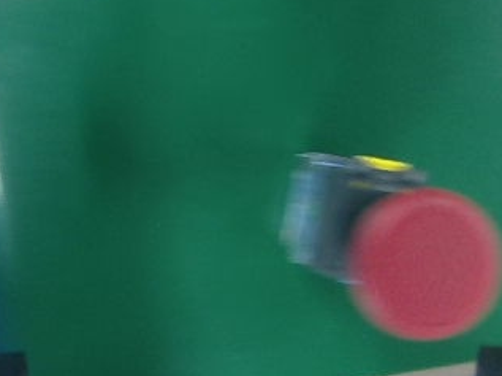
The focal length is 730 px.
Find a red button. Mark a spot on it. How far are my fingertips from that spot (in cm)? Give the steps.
Where the fingertips would meet: at (246, 369), depth: about 16.0 cm
Red button: at (426, 262), depth: about 21.3 cm
Ahead = object depth - fingertip depth = 21.3 - 16.0 = 5.3 cm
Right of the fingertips: about 5.6 cm
Down from the fingertips: about -1.2 cm
Distance = sqrt(ahead^2 + right^2 + down^2) = sqrt(5.3^2 + 5.6^2 + (-1.2)^2) = 7.8 cm
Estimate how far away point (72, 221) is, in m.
0.242
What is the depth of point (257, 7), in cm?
24.5
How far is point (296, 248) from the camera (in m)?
0.252
